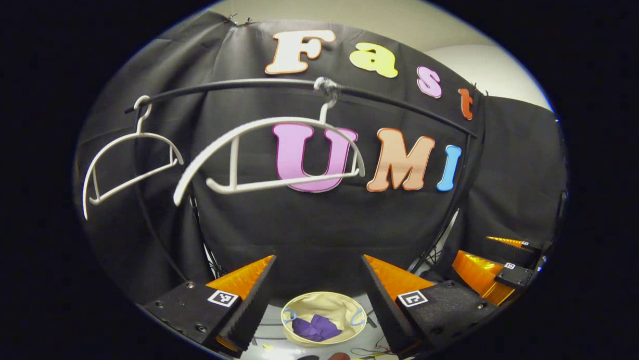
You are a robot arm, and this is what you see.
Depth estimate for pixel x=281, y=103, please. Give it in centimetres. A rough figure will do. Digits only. 33
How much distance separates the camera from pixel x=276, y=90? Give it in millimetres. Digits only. 319
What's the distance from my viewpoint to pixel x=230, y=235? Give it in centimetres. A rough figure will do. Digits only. 41
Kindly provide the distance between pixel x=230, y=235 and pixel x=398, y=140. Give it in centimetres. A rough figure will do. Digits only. 54
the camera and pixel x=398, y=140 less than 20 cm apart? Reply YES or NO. NO
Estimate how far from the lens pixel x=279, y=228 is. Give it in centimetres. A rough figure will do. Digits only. 41
